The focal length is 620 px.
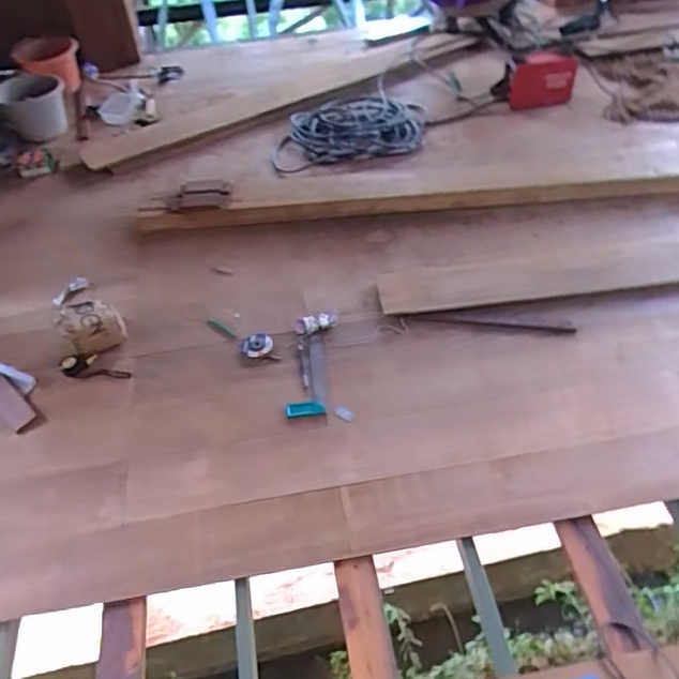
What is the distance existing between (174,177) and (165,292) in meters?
0.453

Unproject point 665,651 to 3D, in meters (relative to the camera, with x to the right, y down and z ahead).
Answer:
(0.610, 0.584, 1.162)

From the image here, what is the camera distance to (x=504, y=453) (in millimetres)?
1425

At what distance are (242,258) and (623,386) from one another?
43.34 inches

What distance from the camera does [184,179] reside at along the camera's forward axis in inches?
80.63

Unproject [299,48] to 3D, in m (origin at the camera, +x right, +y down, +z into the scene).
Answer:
(-0.170, -1.228, 2.623)

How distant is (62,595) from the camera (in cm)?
124.7

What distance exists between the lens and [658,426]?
1.421m

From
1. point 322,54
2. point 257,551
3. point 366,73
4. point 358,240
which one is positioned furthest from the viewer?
point 322,54

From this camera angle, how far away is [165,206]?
6.208 ft

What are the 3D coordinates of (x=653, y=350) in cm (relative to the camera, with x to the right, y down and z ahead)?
(78.9, 2.8, 155.8)

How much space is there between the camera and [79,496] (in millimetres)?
1387

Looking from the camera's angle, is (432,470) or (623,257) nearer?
(432,470)

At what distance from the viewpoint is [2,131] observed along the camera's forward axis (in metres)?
2.067

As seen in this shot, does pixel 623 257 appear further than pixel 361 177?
No

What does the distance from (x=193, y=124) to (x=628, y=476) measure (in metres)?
1.779

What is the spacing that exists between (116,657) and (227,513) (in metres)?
0.338

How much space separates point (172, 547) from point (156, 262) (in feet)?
2.914

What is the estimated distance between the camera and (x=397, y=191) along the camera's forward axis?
1.948m

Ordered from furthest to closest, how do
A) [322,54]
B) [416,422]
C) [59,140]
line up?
1. [322,54]
2. [59,140]
3. [416,422]

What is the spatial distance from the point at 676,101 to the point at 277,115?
4.813 ft

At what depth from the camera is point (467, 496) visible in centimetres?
136.8

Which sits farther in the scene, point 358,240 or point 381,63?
point 381,63
